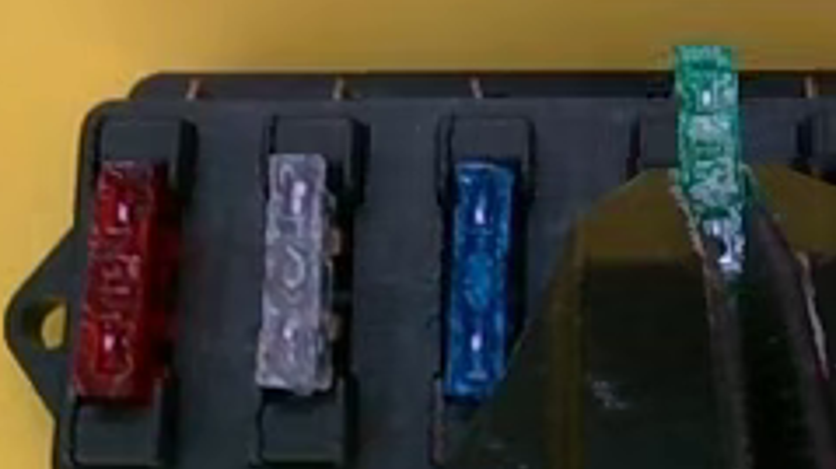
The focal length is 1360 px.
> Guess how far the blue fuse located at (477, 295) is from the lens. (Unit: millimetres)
113 mm
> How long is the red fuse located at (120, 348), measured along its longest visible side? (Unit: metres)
0.020 m
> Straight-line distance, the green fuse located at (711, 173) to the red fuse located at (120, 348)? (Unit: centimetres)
5.2 cm
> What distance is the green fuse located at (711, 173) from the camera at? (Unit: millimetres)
96 mm
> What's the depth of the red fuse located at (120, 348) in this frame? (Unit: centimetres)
11.1 cm
